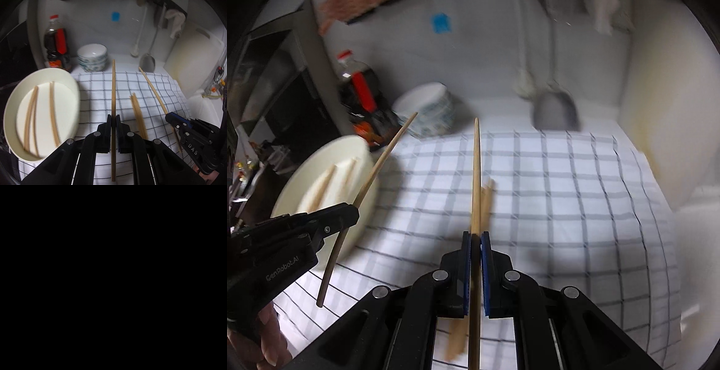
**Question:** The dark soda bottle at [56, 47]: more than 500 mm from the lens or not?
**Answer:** No

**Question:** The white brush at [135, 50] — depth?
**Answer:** The depth is 388 mm.

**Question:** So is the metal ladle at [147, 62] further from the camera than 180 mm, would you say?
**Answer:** Yes

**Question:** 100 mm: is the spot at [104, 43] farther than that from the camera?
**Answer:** Yes

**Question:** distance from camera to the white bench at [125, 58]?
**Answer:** I'd say 436 mm.

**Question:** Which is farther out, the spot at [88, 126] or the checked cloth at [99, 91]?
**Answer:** My answer is the checked cloth at [99, 91].

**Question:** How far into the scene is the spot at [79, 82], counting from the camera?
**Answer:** It's 307 mm away.

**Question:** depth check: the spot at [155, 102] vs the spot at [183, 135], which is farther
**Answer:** That's the spot at [155, 102].

